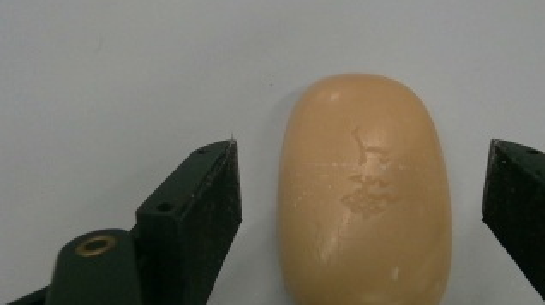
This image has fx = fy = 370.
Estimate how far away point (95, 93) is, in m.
0.16
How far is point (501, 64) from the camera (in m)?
0.17
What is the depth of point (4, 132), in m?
0.15
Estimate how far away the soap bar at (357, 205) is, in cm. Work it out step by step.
Physical size ≈ 5.5 cm
Edge pixels: (278, 205), (449, 205)
Size in the image = 449 - 278 = 171 px
Distance = focal length * physical size / size in the image = 370 * 5.5 / 171 = 11.9 cm
